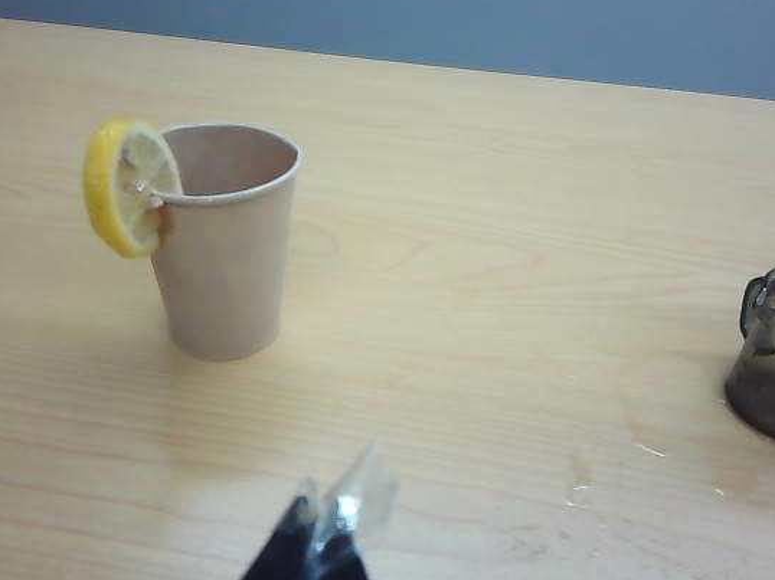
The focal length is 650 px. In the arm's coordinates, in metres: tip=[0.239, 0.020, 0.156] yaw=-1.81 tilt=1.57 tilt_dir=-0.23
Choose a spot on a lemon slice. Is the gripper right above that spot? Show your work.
Lemon slice: at (126, 187)
Spot straight below the gripper: below the picture
Gap right in the picture ~ -0.085 m
Gap up in the picture ~ 0.158 m
Picture right, in the arm's axes = (cos(yaw), sin(yaw)) = (cos(-1.81), sin(-1.81)) = (-0.237, -0.972)
Picture up, in the arm's axes = (-sin(yaw), cos(yaw)) = (0.972, -0.237)
Move = gap right * picture right + gap up * picture up = -0.085 * (-0.237, -0.972) + 0.158 * (0.972, -0.237) = (0.174, 0.045) m
Target = tip + move = (0.239, 0.020) + (0.174, 0.045) = (0.413, 0.065) m
Length of the move = sqrt(0.174**2 + 0.045**2) = 0.180 m
Lined up (within 0.02 m)? 0.180 >= 0.02, so no
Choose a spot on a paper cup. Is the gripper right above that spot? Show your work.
Paper cup: at (224, 245)
Spot straight below the gripper: below the picture
Gap right in the picture ~ -0.056 m
Gap up in the picture ~ 0.174 m
Picture right, in the arm's axes = (cos(yaw), sin(yaw)) = (cos(-1.81), sin(-1.81)) = (-0.237, -0.972)
Picture up, in the arm's axes = (-sin(yaw), cos(yaw)) = (0.972, -0.237)
Move = gap right * picture right + gap up * picture up = -0.056 * (-0.237, -0.972) + 0.174 * (0.972, -0.237) = (0.182, 0.013) m
Target = tip + move = (0.239, 0.020) + (0.182, 0.013) = (0.421, 0.033) m
Length of the move = sqrt(0.182**2 + 0.013**2) = 0.182 m
Lined up (within 0.02 m)? 0.182 >= 0.02, so no
